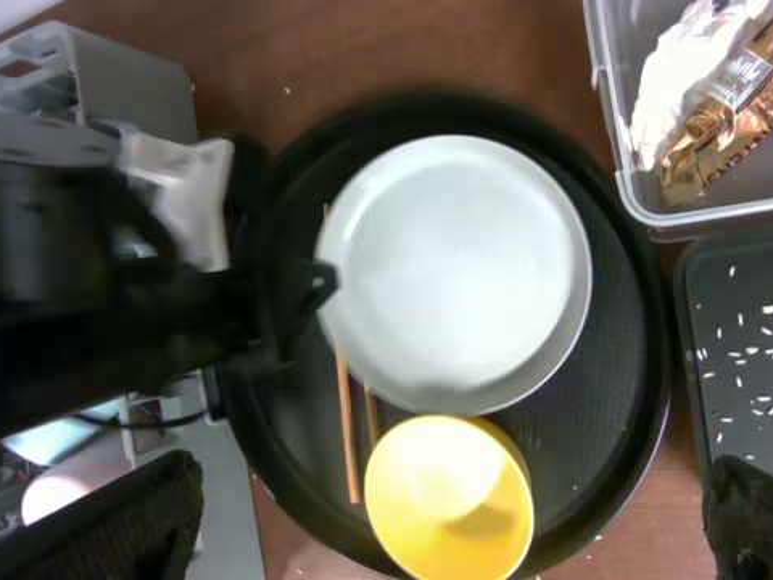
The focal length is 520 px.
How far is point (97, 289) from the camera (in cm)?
19.8
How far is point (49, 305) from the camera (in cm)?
18.3
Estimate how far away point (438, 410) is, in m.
0.394
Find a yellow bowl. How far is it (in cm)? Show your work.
Pixel: (448, 500)
Edge pixels: (366, 497), (530, 497)
Size in pixels = 530 − 366 = 164 px
Actual size ≈ 11.4 cm
Distance = focal length × actual size / size in pixels = 520 × 11.4 / 164 = 36.1 cm
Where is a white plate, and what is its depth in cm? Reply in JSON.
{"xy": [451, 242], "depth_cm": 38.4}
